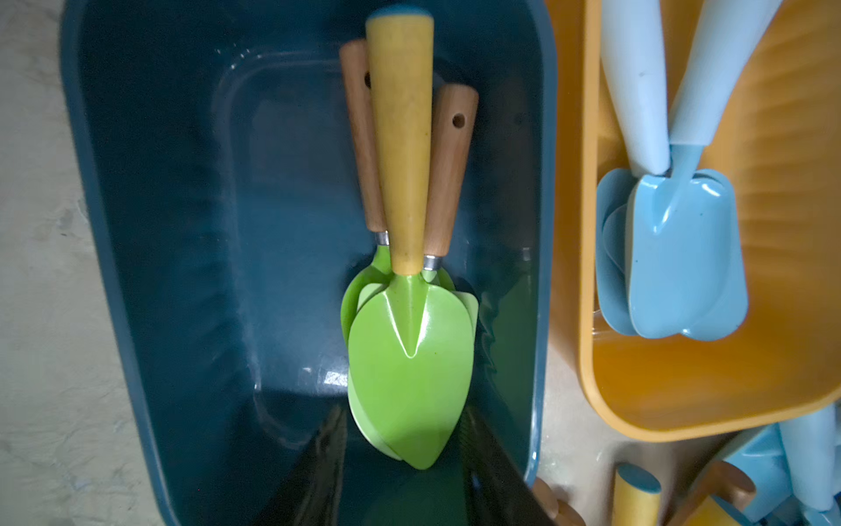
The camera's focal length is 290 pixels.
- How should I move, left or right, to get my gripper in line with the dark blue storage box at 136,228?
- I'm going with left.
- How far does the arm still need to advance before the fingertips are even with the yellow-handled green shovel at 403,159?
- 6.1cm.
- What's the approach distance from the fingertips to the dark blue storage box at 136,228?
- 3.9cm in the pointing direction.
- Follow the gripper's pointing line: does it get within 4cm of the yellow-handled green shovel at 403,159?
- No
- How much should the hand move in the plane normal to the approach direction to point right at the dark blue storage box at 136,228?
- Move 10.1cm left and 4.8cm up.
